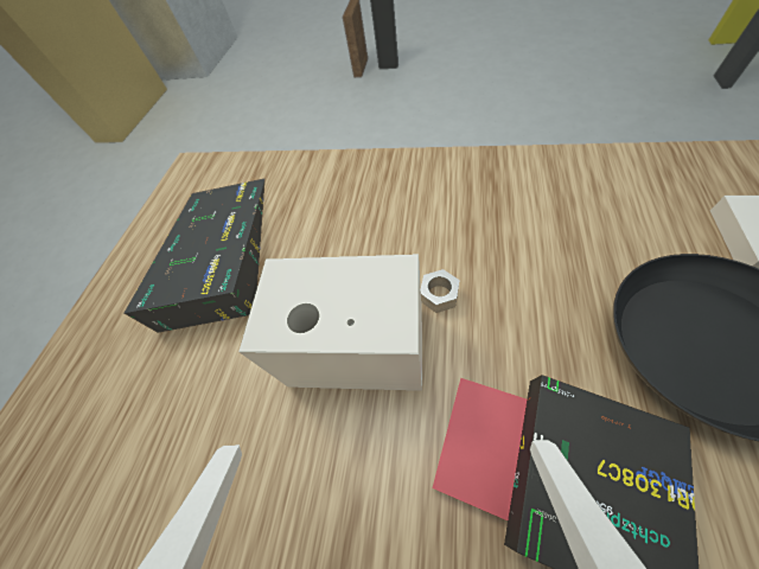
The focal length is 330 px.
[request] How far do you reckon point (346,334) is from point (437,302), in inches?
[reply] Roughly 3.4 in.
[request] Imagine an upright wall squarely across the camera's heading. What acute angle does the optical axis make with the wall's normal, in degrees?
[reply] Roughly 57 degrees.
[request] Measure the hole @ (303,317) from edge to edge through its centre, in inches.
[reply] Roughly 0.7 in.
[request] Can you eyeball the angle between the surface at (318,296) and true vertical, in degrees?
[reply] Roughly 90 degrees.
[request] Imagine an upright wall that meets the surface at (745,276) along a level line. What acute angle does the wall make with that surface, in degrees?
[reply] Roughly 29 degrees.
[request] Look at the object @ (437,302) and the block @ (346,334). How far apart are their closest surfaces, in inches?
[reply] Roughly 0.2 in.
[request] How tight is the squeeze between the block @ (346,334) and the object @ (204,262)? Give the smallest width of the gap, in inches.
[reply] Roughly 1.5 in.
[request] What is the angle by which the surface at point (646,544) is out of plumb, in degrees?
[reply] Roughly 81 degrees.
